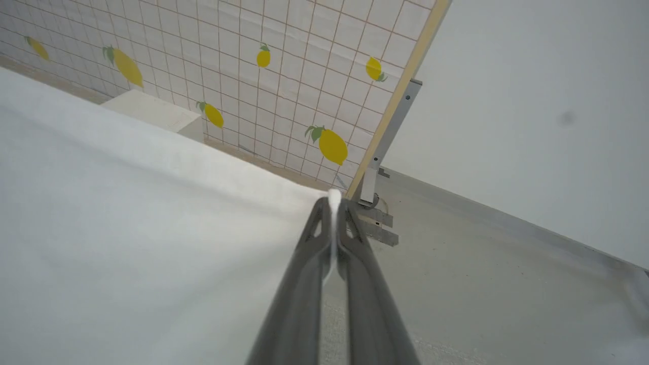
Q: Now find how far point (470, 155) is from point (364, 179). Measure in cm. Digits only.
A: 32.1
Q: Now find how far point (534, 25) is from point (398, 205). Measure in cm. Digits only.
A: 58.2
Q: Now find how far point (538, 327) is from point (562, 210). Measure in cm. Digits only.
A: 37.0
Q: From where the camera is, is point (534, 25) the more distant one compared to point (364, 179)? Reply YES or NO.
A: NO
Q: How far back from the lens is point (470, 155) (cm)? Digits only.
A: 73.8
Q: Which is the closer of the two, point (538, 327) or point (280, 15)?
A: point (280, 15)
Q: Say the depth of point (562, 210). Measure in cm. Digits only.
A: 77.0
